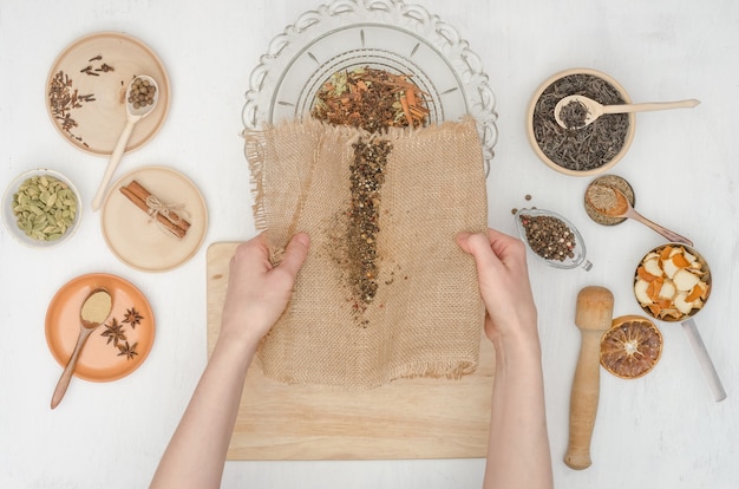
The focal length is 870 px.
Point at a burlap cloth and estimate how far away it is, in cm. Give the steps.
Position in the image: (405, 249)
Edges: (358, 131), (388, 379)
Apparent span = sqrt((388 - 358)^2 + (379 - 131)^2) = 250 px
Physical span: about 26.0 cm
Distance = focal length * physical span / apparent span = 870 * 26.0 / 250 = 90.5 cm
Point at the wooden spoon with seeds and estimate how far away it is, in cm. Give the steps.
Position in the image: (128, 129)
Edges: (93, 209), (150, 77)
Apparent span = sqrt((150 - 93)^2 + (209 - 77)^2) = 144 px
Physical span: about 15.6 cm
Distance = focal length * physical span / apparent span = 870 * 15.6 / 144 = 94.2 cm
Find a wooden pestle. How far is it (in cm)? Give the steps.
Position in the image: (588, 371)
Edges: (576, 468), (595, 286)
Apparent span = sqrt((595 - 576)^2 + (468 - 286)^2) = 183 px
Physical span: about 20.2 cm
Distance = focal length * physical span / apparent span = 870 * 20.2 / 183 = 96.0 cm
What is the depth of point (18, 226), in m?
0.953
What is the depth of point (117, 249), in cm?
95.7
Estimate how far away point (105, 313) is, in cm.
96.6
